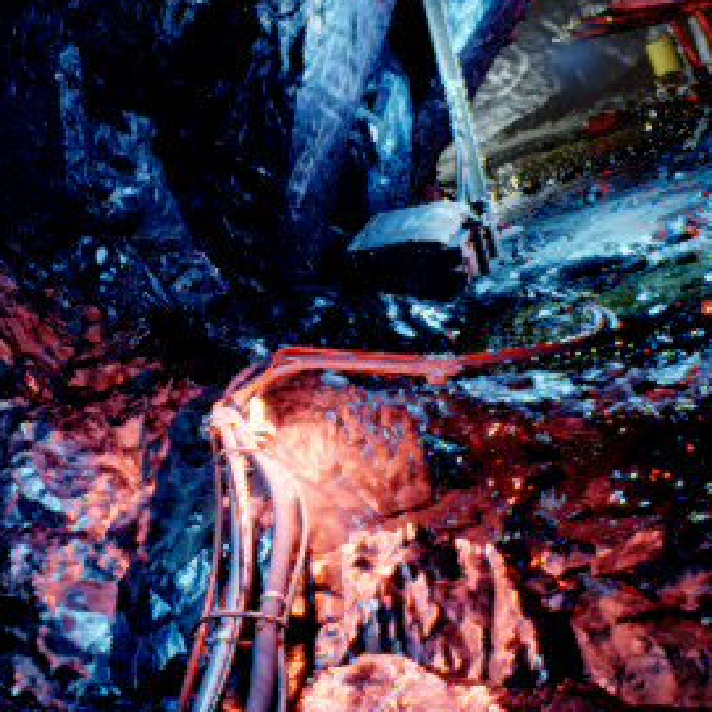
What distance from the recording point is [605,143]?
717 inches

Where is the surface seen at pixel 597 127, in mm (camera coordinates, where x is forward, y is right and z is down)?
(19768, 5215, -5151)

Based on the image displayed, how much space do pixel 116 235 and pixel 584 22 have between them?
43.4ft

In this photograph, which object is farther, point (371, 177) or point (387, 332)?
point (371, 177)

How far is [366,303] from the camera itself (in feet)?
26.2

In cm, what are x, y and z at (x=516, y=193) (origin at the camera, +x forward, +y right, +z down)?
(1522, 267, -287)

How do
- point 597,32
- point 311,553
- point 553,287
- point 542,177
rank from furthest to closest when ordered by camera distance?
point 597,32, point 542,177, point 553,287, point 311,553

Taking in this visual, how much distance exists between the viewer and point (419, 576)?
11.7ft

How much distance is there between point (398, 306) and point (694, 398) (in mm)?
3461

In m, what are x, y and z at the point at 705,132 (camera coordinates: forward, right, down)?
(12.58, 4.70, -3.14)

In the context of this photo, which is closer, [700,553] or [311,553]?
[700,553]

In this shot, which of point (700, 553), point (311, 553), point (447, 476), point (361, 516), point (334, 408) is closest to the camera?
point (700, 553)

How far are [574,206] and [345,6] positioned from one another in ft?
14.6

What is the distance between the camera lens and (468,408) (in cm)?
534

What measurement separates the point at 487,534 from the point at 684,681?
1102 mm

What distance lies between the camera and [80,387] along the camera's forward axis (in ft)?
16.9

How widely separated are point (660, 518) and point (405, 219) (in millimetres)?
6230

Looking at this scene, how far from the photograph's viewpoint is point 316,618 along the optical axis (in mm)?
3295

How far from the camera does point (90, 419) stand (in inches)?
172

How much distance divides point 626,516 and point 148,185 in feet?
15.7

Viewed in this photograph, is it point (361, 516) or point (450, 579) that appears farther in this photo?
point (361, 516)

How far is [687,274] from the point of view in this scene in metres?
7.17

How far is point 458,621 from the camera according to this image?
336 centimetres
